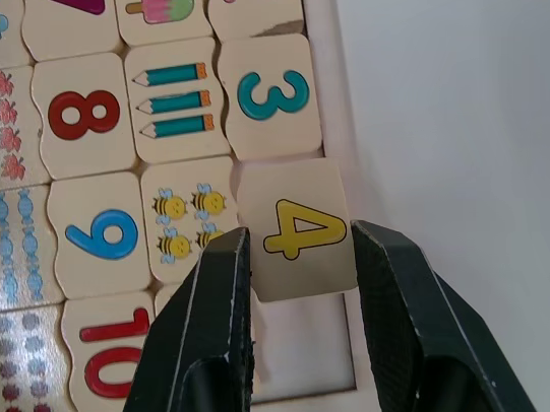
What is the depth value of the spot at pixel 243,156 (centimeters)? 11.8 cm
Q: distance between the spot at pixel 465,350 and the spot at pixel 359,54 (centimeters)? 9.3 cm
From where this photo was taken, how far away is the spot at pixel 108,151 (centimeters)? 11.6 cm
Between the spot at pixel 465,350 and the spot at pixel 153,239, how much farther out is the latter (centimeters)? 5.6 cm
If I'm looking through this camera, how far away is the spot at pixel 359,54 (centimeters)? 12.3 cm
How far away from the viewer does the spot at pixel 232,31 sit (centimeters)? 11.8 cm
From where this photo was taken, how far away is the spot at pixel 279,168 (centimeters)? 10.5 cm
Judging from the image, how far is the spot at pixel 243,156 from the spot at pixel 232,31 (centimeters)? 3.7 cm
